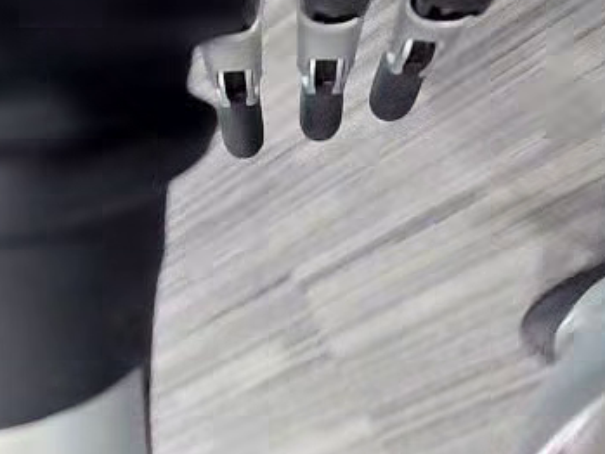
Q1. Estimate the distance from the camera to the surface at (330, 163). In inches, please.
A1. About 23.4 inches from the camera.

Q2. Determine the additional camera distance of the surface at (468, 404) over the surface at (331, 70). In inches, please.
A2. Around 18.4 inches, I think.

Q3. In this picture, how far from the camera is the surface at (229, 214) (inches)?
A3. Roughly 24.9 inches from the viewpoint.

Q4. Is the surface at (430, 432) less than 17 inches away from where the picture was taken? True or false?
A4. False

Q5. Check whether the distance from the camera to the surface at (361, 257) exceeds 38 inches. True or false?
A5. False

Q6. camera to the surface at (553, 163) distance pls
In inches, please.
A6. Approximately 21.5 inches.

